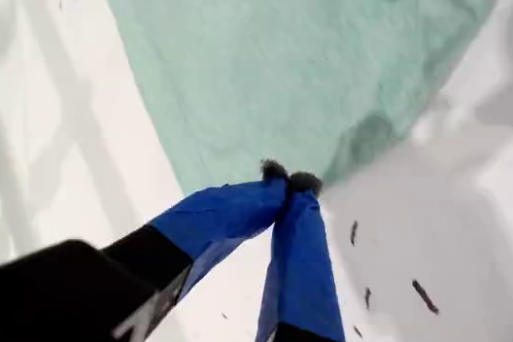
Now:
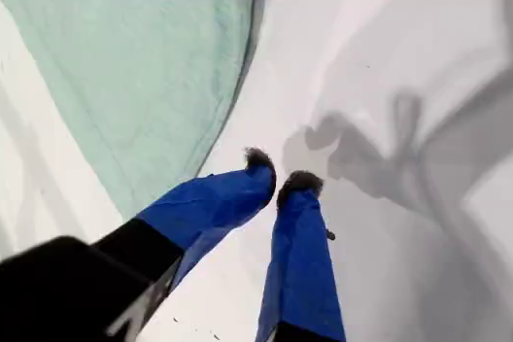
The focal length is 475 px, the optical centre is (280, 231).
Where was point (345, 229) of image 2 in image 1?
[476, 320]
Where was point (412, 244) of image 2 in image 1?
out of view
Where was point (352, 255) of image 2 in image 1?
out of view
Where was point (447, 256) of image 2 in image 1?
out of view
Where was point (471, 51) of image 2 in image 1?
out of view
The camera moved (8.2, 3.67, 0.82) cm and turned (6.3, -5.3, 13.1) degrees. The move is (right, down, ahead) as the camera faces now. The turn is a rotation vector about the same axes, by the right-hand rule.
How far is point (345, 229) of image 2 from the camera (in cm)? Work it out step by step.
Same point in image 1: (476, 320)
Lens distortion: small
With the camera's turn undone = (476, 320) rotated by (-6.3, 5.3, -13.1) degrees = (557, 325)
Shift in x = 557 - 345 = 212 px
Pixels from centre = 557 - 280 = 277 px
Depth = (focal length × move right - pixels from centre × move ahead) / shift = (475 × 8.2 - 277 × 0.82) / 212 = (3895 - 227.14) / 212 = 3667.86 / 212 = 17.3 cm
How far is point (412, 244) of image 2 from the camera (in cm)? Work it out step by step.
Same point in image 1: out of view, so can't triangulate
Estimated depth ≈ 15.7 cm
